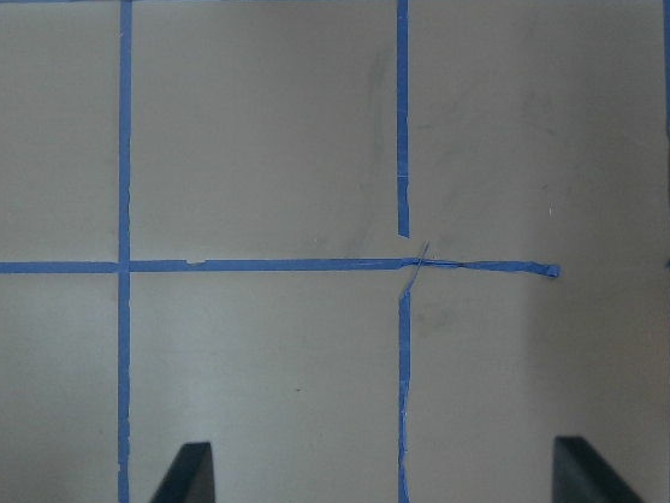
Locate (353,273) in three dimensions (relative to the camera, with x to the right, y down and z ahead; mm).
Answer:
(16, 19, 486)

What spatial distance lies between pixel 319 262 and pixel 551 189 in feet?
0.695

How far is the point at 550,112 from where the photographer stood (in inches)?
19.14

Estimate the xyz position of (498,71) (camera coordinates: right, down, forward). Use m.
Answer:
(0.143, -0.157, 0.486)

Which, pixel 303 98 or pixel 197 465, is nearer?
pixel 197 465

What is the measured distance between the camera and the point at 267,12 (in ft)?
1.598

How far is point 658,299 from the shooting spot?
485mm

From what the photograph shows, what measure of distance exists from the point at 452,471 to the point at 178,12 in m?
0.465

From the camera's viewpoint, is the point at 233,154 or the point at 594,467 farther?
the point at 233,154

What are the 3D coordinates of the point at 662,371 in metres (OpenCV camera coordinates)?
(0.285, 0.105, 0.485)

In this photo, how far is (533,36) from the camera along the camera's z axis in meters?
0.486

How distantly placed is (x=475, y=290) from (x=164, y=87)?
324mm

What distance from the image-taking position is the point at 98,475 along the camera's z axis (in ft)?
1.592

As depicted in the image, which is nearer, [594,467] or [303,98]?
[594,467]

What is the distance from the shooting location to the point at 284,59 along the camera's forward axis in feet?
1.597

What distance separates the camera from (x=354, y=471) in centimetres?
48.5

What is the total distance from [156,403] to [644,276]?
1.438 feet

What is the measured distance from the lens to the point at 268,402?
0.485m

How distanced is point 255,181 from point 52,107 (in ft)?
0.619

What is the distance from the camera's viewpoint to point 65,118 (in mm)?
487

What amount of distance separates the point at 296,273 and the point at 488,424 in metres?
0.212
